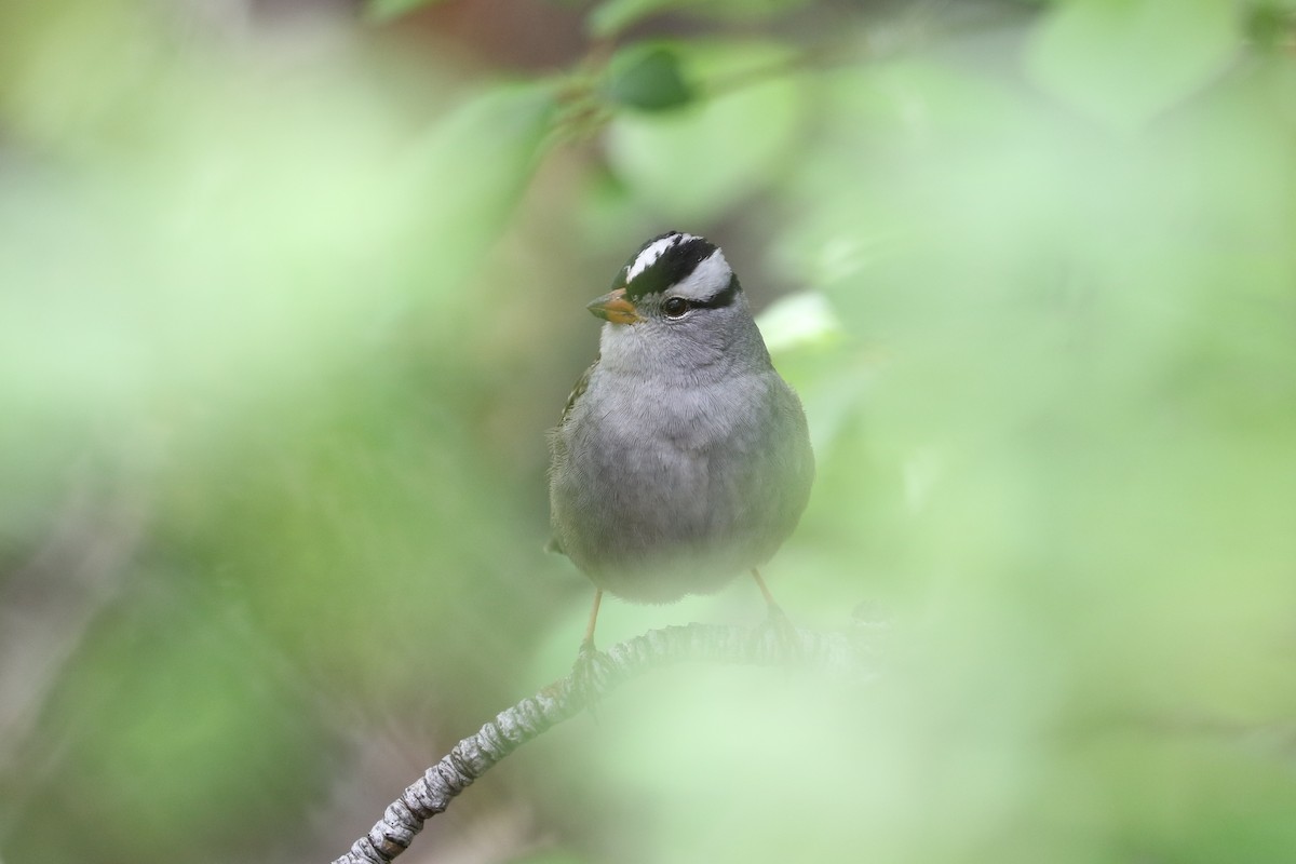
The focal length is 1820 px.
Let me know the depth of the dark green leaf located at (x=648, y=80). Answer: approx. 43.8 centimeters
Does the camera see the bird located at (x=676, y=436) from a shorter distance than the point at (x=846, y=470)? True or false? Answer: false
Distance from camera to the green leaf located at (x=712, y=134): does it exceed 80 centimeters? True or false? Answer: false
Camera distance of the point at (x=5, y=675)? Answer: approx. 62.6 centimeters
